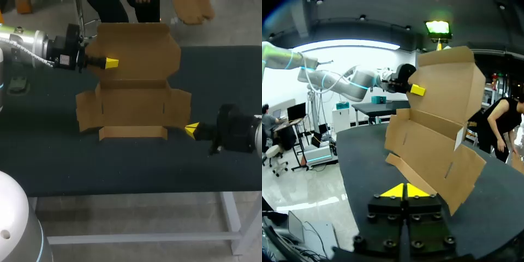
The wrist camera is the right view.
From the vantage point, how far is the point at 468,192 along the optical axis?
15.9 centimetres

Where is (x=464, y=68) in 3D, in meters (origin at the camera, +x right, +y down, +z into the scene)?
(0.147, -0.139, 0.182)

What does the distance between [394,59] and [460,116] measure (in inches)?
145.00

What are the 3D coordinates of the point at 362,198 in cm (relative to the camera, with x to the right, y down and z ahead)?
(-8.8, 18.0, 26.4)

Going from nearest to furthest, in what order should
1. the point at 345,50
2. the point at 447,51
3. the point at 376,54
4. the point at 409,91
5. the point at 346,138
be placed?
the point at 447,51, the point at 409,91, the point at 346,138, the point at 345,50, the point at 376,54

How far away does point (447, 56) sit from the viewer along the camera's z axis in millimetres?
212

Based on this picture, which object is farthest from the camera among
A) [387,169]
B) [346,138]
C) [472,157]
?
[346,138]

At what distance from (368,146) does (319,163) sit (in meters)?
1.395

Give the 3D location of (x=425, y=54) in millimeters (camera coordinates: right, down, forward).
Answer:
(88, -228, 271)

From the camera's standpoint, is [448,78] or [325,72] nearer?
[448,78]

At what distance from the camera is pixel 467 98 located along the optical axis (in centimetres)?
18.4

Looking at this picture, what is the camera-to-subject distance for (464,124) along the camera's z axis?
19.2cm

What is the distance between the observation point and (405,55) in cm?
321.6

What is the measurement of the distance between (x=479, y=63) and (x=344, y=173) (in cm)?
381.1

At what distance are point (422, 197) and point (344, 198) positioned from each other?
127.0 centimetres

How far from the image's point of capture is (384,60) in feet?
9.800

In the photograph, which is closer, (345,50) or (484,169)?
(484,169)

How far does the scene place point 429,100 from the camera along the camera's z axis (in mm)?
283

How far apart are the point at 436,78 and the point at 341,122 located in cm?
283.5

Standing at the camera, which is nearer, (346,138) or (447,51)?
(447,51)

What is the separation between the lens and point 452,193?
0.205m

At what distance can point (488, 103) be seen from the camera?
1.849 meters

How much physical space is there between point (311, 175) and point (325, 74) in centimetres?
149.2
